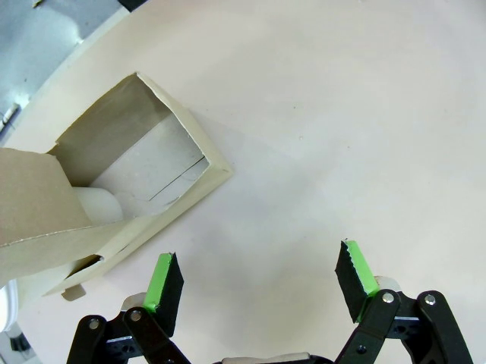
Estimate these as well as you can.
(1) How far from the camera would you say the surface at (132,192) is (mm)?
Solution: 258
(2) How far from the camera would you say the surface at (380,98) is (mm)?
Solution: 228
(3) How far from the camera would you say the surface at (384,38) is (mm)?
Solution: 229
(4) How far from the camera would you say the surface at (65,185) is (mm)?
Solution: 159
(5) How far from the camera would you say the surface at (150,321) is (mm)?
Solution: 84
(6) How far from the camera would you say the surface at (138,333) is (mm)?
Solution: 79
